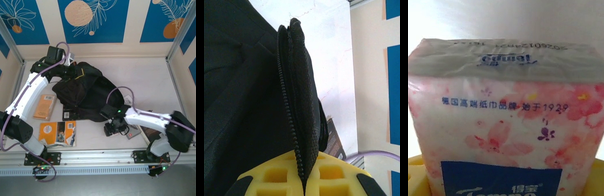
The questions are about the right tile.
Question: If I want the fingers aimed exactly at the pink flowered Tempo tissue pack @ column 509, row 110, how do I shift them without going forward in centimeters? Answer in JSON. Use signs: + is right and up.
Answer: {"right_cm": 0.1, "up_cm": 4.3}

